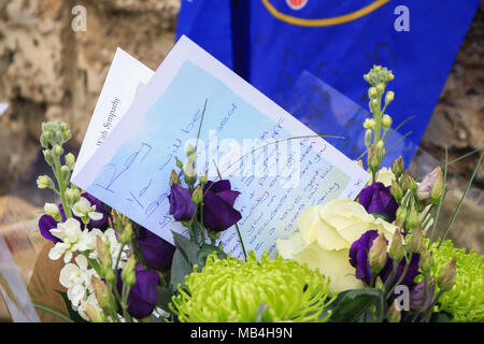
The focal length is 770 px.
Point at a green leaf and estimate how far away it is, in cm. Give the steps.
Pixel: (355, 304)
Edge pixels: (330, 319), (378, 289)
Span in the image = √((378 − 330)² + (319 − 289)²) = 57 px
True span ≈ 3.9 cm
Distance from the camera = focal length × true span ÷ span in the image = 770 × 3.9 ÷ 57 = 52.7 cm
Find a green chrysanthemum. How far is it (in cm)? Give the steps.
Pixel: (252, 292)
Edge pixels: (172, 299), (327, 290)
Span in the image = √((327 − 172)² + (299 − 290)²) = 155 px
True span ≈ 10.6 cm
Distance from the camera = focal length × true span ÷ span in the image = 770 × 10.6 ÷ 155 = 52.7 cm
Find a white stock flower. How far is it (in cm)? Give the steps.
Pixel: (76, 280)
Edge pixels: (76, 305), (77, 256)
Span in the image = √((77 − 76)² + (305 − 256)²) = 49 px
True span ≈ 3.8 cm
Distance from the camera = focal length × true span ÷ span in the image = 770 × 3.8 ÷ 49 = 59.7 cm
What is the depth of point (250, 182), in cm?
63.4
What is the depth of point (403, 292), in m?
0.539
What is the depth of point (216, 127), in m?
0.619
